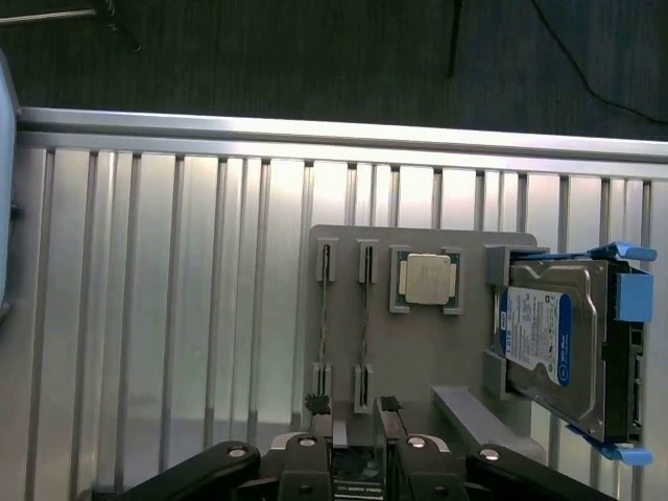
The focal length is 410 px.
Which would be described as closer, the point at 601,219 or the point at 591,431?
the point at 591,431

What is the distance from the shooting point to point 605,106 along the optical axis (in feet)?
4.14

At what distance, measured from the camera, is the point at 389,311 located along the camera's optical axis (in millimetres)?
367

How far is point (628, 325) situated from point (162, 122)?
0.39 m

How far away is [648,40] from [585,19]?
0.698 feet

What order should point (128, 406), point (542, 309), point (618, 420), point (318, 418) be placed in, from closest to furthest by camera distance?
point (318, 418) < point (618, 420) < point (542, 309) < point (128, 406)

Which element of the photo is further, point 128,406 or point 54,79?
point 54,79

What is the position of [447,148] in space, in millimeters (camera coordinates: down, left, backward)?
(-100, -107, -386)

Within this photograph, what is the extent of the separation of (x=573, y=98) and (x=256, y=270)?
4.256 feet

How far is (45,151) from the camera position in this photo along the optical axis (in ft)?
1.23

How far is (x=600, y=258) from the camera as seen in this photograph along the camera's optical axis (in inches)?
9.51

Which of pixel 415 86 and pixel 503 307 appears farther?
pixel 415 86

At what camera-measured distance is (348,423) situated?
363 mm

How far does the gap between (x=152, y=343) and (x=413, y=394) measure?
0.24m

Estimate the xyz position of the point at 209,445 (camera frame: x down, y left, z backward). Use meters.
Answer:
(0.172, 0.112, -0.370)

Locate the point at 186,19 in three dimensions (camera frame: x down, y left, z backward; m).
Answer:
(-0.709, 0.441, -1.222)

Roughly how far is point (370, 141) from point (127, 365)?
0.30 m

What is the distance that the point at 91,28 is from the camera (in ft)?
3.96

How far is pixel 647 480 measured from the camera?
379mm

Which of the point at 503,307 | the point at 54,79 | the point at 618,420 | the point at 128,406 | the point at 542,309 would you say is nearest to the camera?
the point at 618,420

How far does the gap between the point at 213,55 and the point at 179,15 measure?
0.17 metres

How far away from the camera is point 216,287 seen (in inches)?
14.74

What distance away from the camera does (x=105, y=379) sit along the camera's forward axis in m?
0.37
